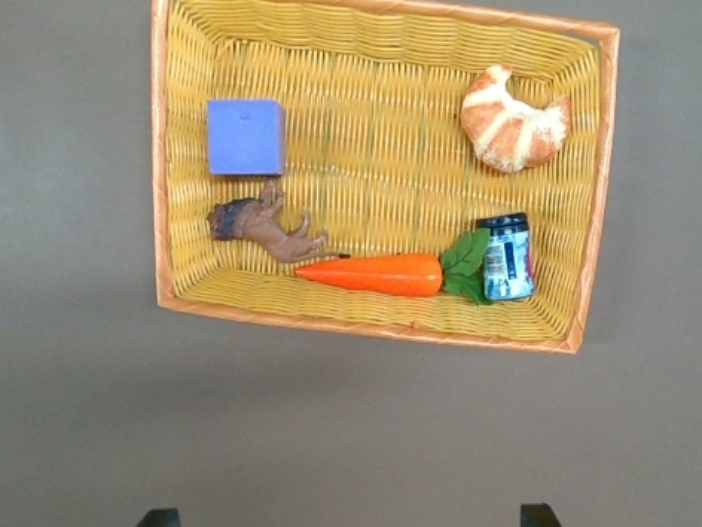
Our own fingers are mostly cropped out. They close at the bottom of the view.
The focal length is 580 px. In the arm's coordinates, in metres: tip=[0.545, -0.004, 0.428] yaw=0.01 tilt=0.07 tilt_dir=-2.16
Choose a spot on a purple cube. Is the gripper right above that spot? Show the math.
Purple cube: pixel (247, 127)
Spot straight below the gripper: (393, 292)
Gap right in the image ≈ -0.122 m
Gap up in the image ≈ 0.152 m
Image right, in the arm's axes = (cos(yaw), sin(yaw)) = (cos(0.01), sin(0.01)) = (1.000, 0.010)
Image up, in the arm's axes = (-sin(yaw), cos(yaw)) = (-0.010, 1.000)
Move = gap right × image right + gap up × image up = -0.122 × (1.000, 0.010) + 0.152 × (-0.010, 1.000) = (-0.124, 0.151) m
New position = tip + move = (0.545, -0.004) + (-0.124, 0.151) = (0.421, 0.147) m
Distance to move = √((-0.124)² + 0.151²) = 0.195 m
Lined up (within 0.02 m)? 0.195 ≥ 0.02, so no
